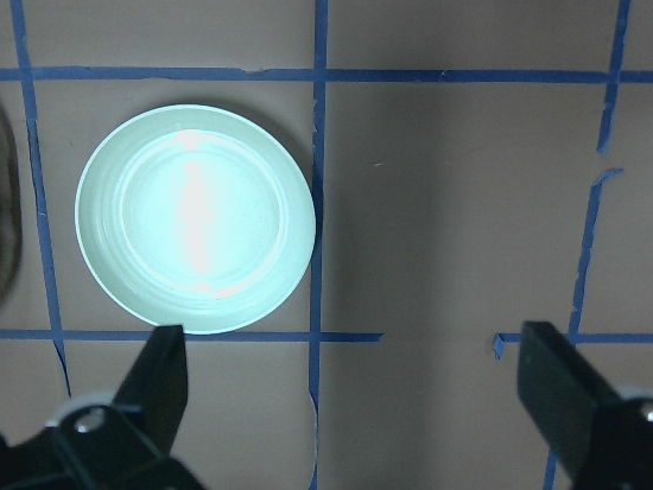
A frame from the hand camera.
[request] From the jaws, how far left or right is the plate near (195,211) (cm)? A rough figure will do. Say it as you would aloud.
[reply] Left: twelve centimetres
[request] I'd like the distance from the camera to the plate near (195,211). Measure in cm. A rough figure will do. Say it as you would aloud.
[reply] Forty-seven centimetres
